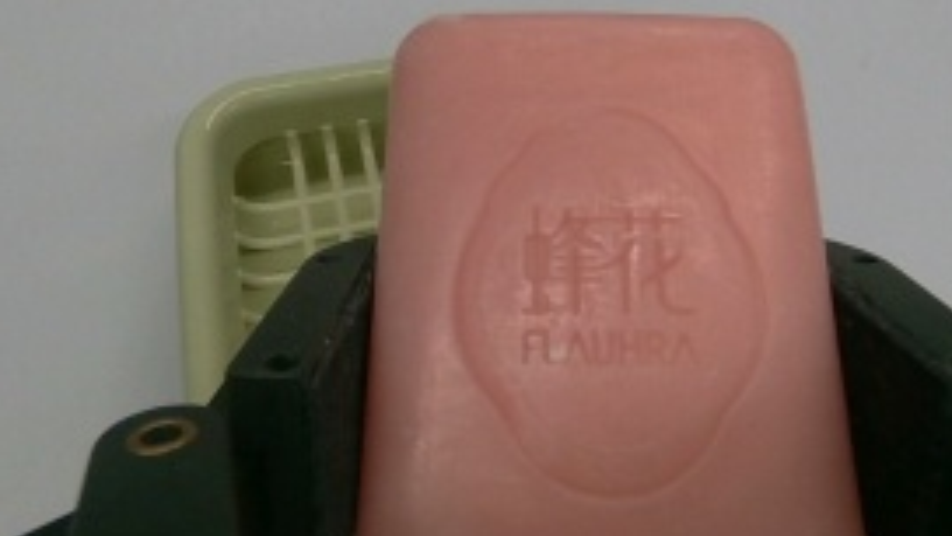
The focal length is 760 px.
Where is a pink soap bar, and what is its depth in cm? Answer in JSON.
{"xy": [607, 509], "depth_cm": 7.3}
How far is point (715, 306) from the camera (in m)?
0.08
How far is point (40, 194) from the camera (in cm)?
19.9
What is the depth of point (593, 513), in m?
0.07
